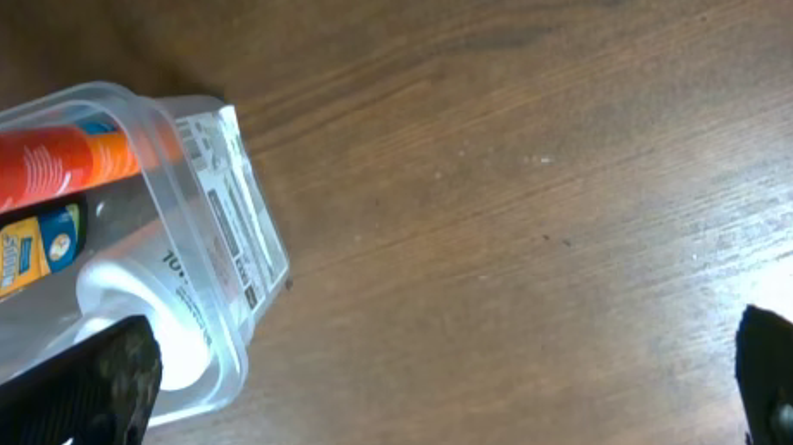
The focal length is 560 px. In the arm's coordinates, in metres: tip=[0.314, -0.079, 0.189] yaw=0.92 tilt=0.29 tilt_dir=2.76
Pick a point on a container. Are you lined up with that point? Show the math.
Container: at (4, 335)
Where the gripper would land: (458, 153)
Gap right in the image: about -0.270 m
Gap up in the image: about -0.116 m
Image right, in the arm's axes = (cos(yaw), sin(yaw)) = (cos(0.92), sin(0.92)) = (0.606, 0.796)
Image up, in the arm's axes = (-sin(yaw), cos(yaw)) = (-0.796, 0.606)
Move = gap right * image right + gap up * image up = -0.270 * (0.606, 0.796) + (-0.116) * (-0.796, 0.606) = (-0.071, -0.285) m
Goal = tip + move = (0.314, -0.079) + (-0.071, -0.285) = (0.243, -0.364) m
Length of the move = sqrt((-0.071)^2 + (-0.285)^2) = 0.294 m
Lined up (within 0.02 m)? 0.294 >= 0.02, so no
